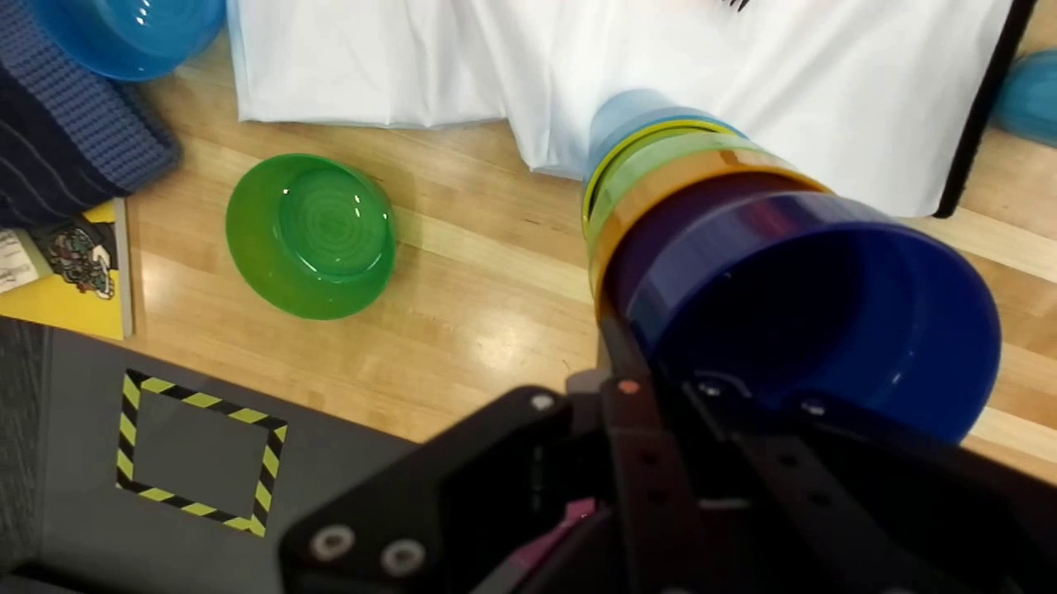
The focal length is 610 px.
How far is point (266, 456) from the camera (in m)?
1.839
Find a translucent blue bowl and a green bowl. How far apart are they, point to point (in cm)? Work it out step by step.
Translucent blue bowl: at (130, 38), depth ≈ 41.8 cm
Green bowl: at (310, 213), depth ≈ 45.7 cm
Gap across the image ≈ 16.0 cm
Depth gap = 45.7 - 41.8 = 3.9 cm
Distance = √(gap across the image² + depth gap²) = √(16.0² + 3.9²) = 16.5 cm
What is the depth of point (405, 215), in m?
0.454
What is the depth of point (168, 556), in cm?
204.0
